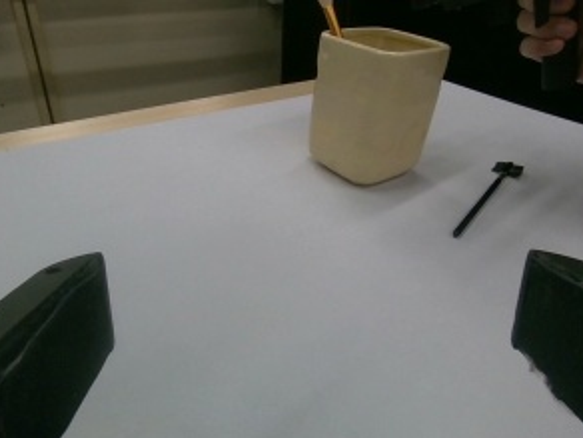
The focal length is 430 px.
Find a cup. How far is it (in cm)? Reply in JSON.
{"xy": [382, 65], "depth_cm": 30.8}
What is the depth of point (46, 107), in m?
1.372
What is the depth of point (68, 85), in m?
1.385
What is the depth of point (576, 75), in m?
0.336
